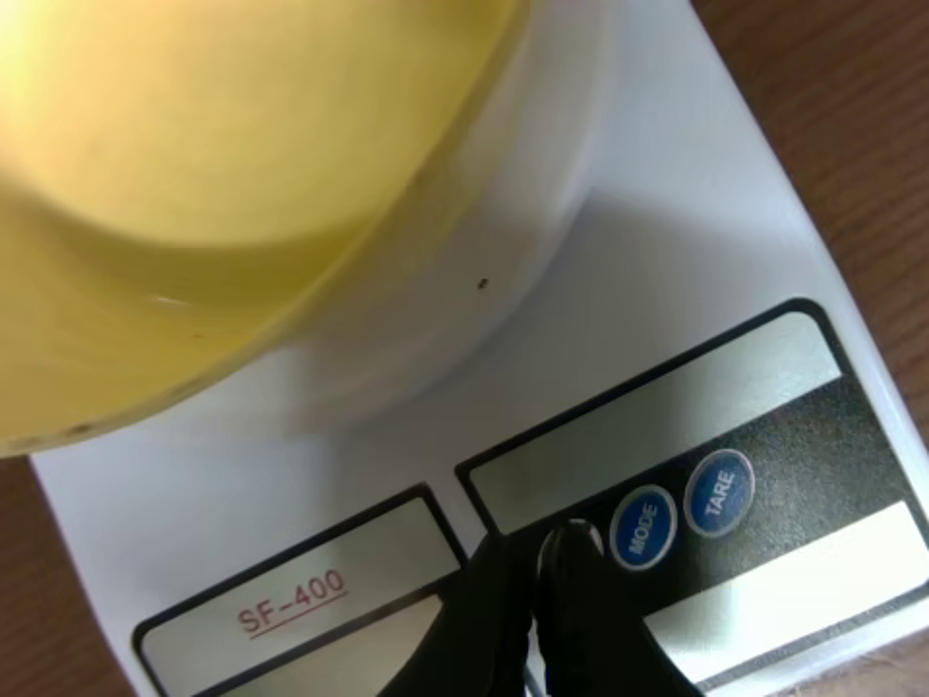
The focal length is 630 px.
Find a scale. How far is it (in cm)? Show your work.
Pixel: (670, 409)
Edges: (102, 625), (833, 266)
Size in the image = sqrt((833 - 102)^2 + (625 - 266)^2) = 814 px
Physical size ≈ 15.0 cm
Distance from the camera = focal length * physical size / size in the image = 630 * 15.0 / 814 = 11.6 cm
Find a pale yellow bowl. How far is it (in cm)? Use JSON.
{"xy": [184, 153], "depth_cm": 9.9}
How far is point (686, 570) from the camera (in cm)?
10.9
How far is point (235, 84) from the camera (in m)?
0.099
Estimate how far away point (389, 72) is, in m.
0.096
